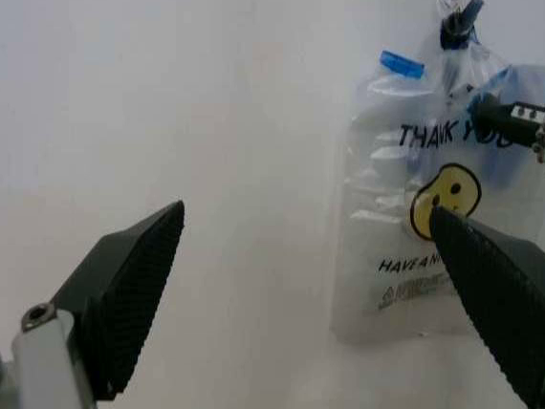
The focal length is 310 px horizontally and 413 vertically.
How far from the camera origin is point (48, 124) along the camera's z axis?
18.80 inches

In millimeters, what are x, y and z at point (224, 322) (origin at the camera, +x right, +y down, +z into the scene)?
(-82, 152, 530)

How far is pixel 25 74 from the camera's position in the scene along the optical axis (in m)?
0.47

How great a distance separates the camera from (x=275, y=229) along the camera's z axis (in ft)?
1.65

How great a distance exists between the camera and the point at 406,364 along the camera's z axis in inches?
21.50

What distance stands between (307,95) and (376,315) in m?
0.28

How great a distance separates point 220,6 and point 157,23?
3.67 inches

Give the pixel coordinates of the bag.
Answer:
(426, 228)

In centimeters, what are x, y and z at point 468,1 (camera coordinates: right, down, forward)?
(29.0, -22.4, 45.0)

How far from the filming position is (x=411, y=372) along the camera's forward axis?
549 mm

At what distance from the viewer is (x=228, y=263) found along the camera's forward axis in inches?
20.19

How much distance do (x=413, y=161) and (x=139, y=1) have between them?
43.8 centimetres

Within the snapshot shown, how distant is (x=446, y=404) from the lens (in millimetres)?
562

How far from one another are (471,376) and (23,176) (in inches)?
31.69

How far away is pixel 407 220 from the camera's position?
0.47 metres
